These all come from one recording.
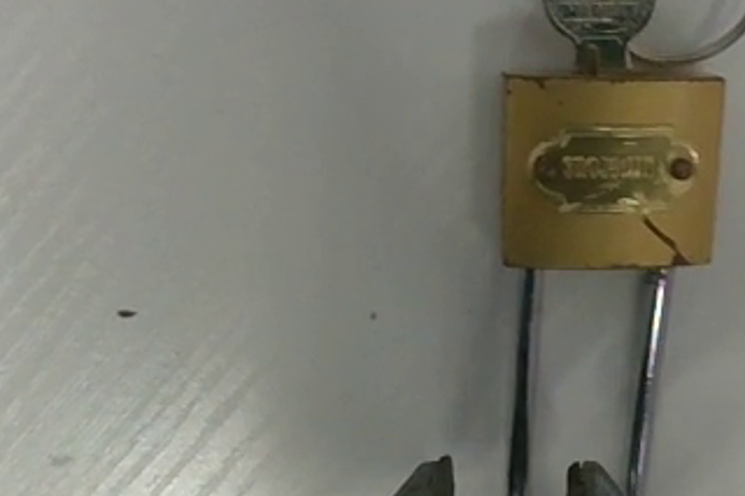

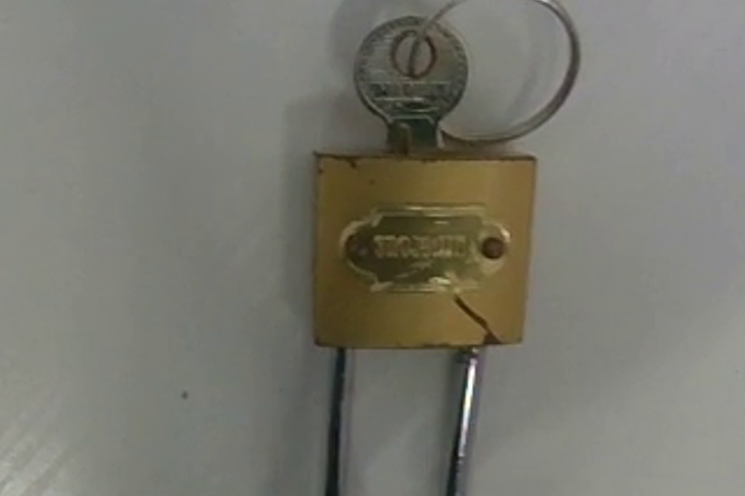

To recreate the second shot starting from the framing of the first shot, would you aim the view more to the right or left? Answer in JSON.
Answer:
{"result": "right"}
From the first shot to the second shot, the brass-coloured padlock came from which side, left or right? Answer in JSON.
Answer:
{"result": "right"}
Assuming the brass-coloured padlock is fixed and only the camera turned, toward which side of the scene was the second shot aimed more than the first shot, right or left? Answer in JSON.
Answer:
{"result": "right"}
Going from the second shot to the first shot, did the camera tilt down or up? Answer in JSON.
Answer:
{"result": "down"}
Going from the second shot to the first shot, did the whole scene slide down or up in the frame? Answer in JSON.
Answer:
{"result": "up"}
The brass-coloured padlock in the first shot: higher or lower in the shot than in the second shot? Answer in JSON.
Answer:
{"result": "higher"}
